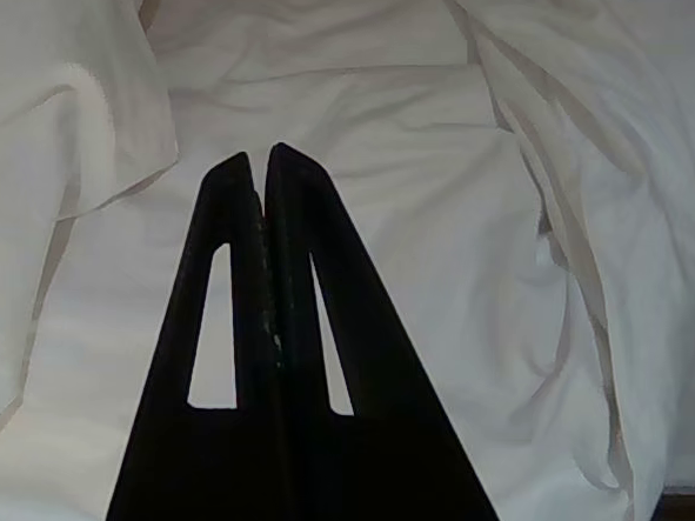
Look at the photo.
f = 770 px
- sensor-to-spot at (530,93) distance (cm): 43
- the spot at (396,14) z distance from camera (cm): 50
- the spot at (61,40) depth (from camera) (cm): 32
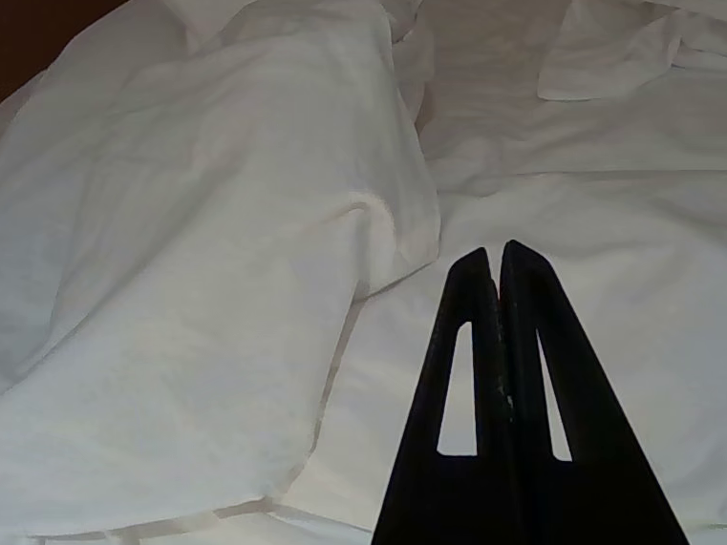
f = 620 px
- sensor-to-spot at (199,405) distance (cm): 37
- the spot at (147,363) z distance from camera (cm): 37
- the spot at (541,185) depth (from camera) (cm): 45
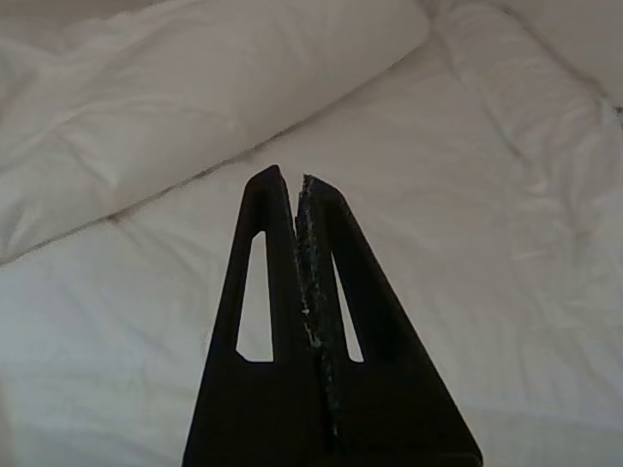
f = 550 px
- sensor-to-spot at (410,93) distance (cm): 86
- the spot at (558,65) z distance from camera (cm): 75
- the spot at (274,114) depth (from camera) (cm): 69
